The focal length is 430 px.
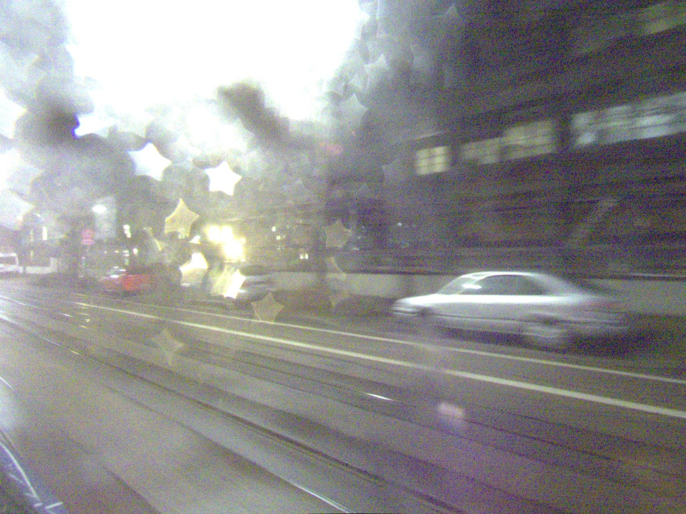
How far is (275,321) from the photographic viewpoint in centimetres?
1226

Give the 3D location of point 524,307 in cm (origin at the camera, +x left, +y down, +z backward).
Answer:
(-331, 90, -771)

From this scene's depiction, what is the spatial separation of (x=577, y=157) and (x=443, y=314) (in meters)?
14.1

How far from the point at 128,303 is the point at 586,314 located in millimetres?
16635

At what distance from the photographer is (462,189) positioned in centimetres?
2362

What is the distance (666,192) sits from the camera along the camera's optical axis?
16.0 m

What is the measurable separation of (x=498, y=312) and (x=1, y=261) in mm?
51264

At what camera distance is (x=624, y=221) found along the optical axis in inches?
722

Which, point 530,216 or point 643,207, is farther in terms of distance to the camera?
point 530,216

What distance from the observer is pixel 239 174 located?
1913 cm

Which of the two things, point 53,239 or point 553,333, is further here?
point 53,239

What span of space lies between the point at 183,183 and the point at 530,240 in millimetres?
17788

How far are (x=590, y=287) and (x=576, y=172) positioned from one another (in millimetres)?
14917

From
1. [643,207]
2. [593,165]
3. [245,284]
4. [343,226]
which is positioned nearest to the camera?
[245,284]

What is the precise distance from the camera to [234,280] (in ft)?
47.3

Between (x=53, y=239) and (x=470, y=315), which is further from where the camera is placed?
(x=53, y=239)

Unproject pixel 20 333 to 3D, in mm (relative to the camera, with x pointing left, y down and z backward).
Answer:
(7025, 1637, -9609)

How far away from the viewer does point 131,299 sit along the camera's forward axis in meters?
19.8

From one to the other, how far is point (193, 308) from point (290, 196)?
15.0 meters

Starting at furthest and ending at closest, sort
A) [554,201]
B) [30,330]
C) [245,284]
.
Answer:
1. [554,201]
2. [245,284]
3. [30,330]

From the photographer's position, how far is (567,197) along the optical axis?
19.9 metres

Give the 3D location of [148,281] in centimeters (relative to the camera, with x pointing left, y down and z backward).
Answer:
(949, 115, -2129)

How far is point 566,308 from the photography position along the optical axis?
7.22m
